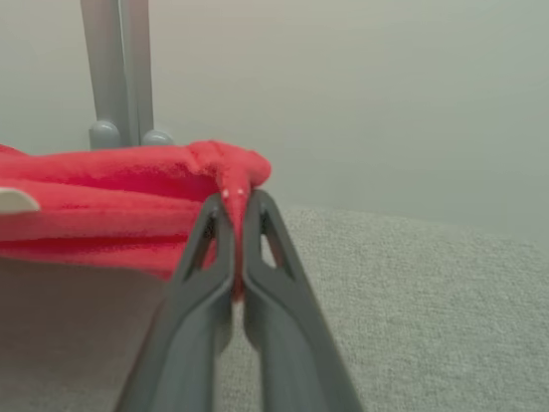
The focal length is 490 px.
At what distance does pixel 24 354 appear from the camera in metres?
0.181

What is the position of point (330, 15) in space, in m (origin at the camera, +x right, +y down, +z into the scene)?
(0.055, -0.186, 0.475)

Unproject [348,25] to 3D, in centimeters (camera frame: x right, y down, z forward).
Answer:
(7.3, -17.8, 48.0)

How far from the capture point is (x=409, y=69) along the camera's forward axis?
1.655ft

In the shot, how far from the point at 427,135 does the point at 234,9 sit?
0.248 m

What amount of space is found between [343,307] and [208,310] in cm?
16.3

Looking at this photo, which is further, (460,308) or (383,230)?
(383,230)

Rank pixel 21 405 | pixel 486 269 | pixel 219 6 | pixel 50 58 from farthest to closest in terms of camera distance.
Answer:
pixel 50 58, pixel 219 6, pixel 486 269, pixel 21 405

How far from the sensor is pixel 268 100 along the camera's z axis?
1.752 ft

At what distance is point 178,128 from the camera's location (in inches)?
22.21

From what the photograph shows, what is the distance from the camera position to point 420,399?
196 millimetres

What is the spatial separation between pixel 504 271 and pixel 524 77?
0.312m

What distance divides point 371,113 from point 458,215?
17.2 centimetres

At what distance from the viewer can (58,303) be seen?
0.203 meters

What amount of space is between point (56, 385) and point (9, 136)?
516 mm

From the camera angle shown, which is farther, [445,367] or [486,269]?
[486,269]

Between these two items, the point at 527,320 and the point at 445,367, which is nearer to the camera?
the point at 445,367

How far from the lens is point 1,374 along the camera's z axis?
17.3 cm

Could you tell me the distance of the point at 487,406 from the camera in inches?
7.81

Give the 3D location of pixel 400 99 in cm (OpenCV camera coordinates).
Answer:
(13.1, -11.3, 52.6)

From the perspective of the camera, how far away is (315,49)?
0.497m

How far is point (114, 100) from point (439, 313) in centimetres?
44.6

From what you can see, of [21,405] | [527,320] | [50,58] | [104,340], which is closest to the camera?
[21,405]
